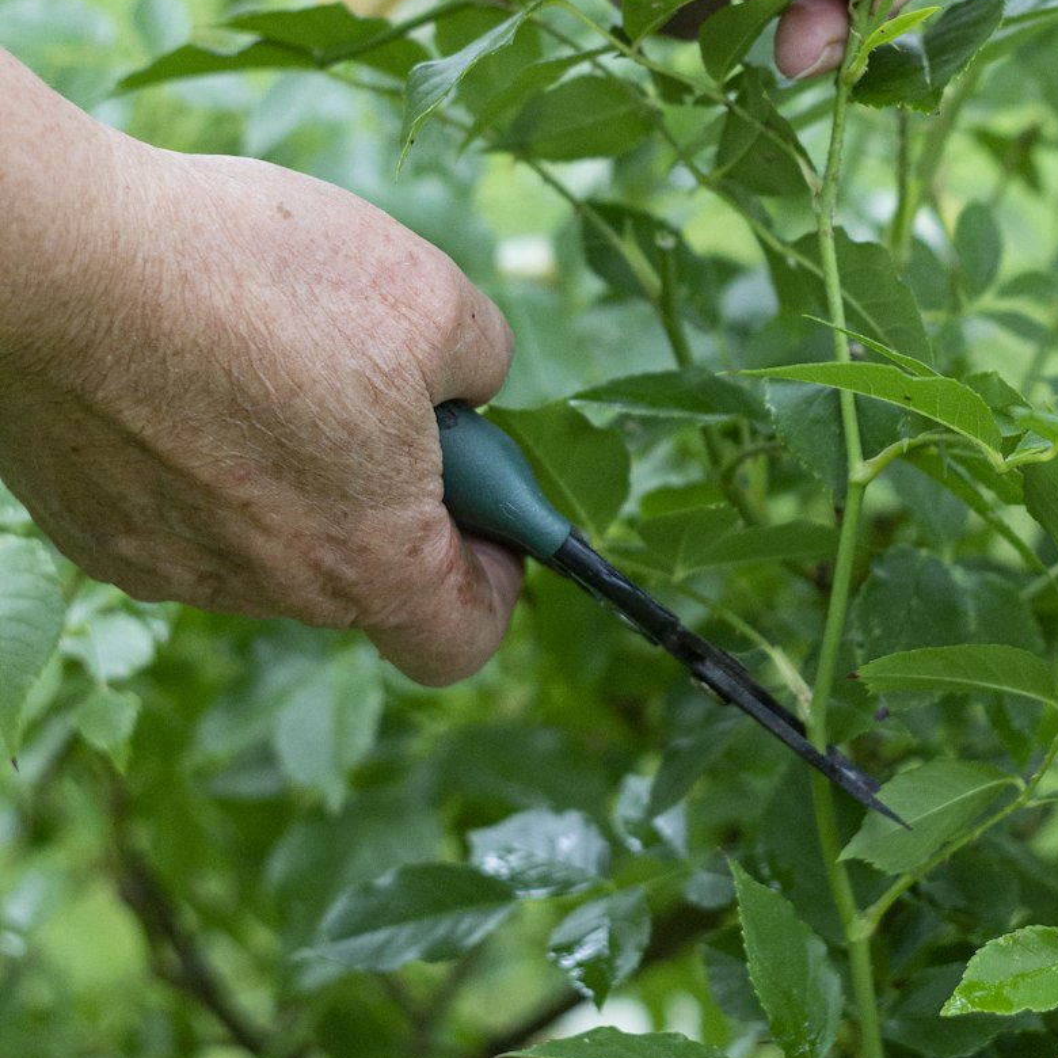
I'm curious how long the black blade at (710, 666) is.
Estimated 7.1 cm.

